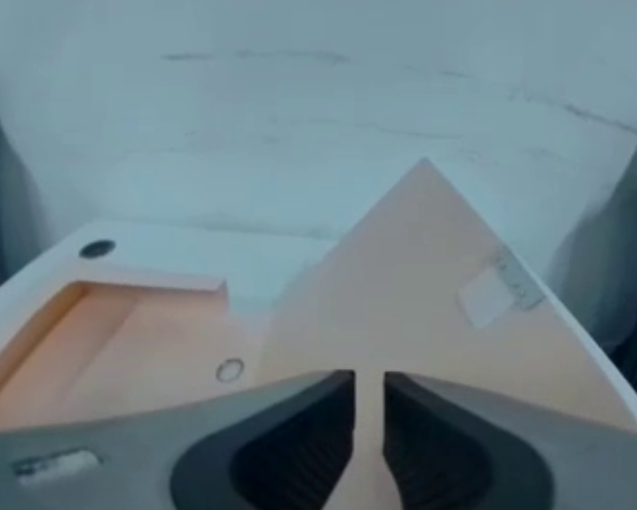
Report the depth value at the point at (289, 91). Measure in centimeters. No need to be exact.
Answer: 44 centimeters
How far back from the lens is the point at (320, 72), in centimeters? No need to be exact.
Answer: 42 centimeters
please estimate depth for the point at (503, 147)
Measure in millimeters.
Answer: 438 millimeters
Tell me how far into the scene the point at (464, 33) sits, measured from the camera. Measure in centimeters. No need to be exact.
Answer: 35 centimeters
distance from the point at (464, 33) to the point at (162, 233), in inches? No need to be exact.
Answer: 25 inches
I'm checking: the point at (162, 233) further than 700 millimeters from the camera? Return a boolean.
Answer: False
